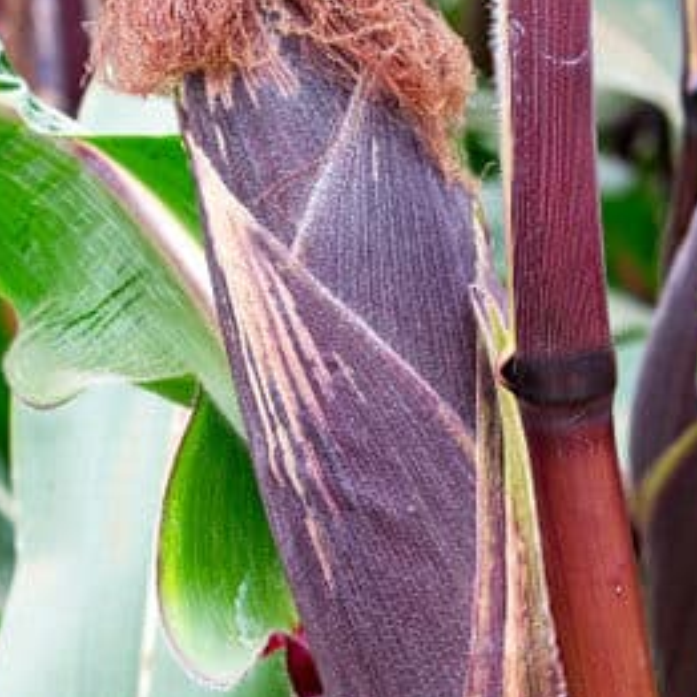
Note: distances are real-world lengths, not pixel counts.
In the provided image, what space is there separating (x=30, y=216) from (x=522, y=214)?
0.14 metres

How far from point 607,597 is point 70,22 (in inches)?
19.3

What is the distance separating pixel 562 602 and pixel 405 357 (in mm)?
53

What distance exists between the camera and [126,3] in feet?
1.20

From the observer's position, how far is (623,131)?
944 mm

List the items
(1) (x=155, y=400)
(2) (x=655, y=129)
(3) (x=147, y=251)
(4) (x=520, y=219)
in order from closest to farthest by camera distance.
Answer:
(4) (x=520, y=219) → (3) (x=147, y=251) → (1) (x=155, y=400) → (2) (x=655, y=129)

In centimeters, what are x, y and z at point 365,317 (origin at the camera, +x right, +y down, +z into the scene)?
(0, -1, 34)

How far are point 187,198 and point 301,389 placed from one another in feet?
0.28

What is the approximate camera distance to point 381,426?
339mm

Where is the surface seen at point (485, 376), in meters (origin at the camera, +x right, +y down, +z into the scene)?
(0.03, 0.01, 0.34)

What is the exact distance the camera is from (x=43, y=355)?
0.42 meters

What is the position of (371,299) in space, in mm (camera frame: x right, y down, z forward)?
(4, -9, 344)

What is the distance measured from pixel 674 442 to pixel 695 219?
0.19ft

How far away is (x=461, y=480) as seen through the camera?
0.34 meters

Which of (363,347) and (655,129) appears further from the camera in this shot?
(655,129)

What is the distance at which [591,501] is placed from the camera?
0.34 metres

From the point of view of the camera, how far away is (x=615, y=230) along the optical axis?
90cm

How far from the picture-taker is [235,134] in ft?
1.15

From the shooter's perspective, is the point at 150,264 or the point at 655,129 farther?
the point at 655,129

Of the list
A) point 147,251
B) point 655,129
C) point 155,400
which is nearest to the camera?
point 147,251

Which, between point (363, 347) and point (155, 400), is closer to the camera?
point (363, 347)

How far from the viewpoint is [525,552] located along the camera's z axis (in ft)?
1.10

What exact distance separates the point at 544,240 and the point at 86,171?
13cm
